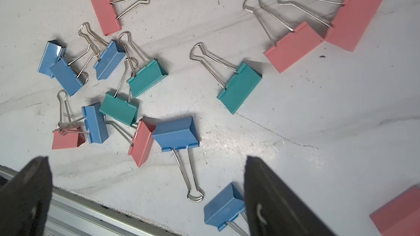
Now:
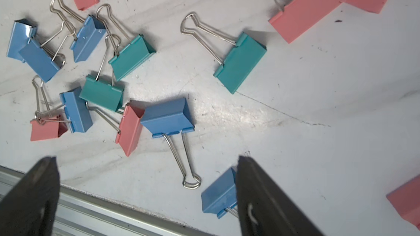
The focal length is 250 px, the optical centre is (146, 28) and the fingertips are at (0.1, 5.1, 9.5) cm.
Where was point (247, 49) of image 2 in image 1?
[246, 76]
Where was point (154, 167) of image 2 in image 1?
[161, 180]
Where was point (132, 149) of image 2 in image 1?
[143, 162]
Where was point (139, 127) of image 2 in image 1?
[151, 141]
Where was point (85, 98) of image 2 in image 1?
[104, 112]
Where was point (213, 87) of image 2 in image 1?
[217, 108]
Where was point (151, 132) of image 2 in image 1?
[161, 146]
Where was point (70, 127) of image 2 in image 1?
[88, 138]
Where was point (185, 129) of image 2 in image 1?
[191, 144]
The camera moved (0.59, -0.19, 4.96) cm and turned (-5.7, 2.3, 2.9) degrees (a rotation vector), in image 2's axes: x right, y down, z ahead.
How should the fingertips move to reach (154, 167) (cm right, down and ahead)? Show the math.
In image 1: (161, 180)
Lens distortion: small, but non-square pixels can throw off triangulation
Depth: about 29.4 cm
Right of the camera: about 0.9 cm
Down from the camera: about 15.3 cm
Offset = (right, down, depth) - fingertips = (0.9, 15.3, 29.4) - (0.1, 5.1, 9.5) = (0.8, 10.2, 19.9) cm
Is that point where the fingertips would close? no
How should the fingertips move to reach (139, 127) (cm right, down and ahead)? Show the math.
In image 1: (151, 141)
Lens distortion: small, but non-square pixels can throw off triangulation
Depth: about 28.4 cm
Right of the camera: about -0.8 cm
Down from the camera: about 10.5 cm
Offset = (right, down, depth) - fingertips = (-0.8, 10.5, 28.4) - (0.1, 5.1, 9.5) = (-0.9, 5.4, 18.9) cm
Is that point where the fingertips would close? no
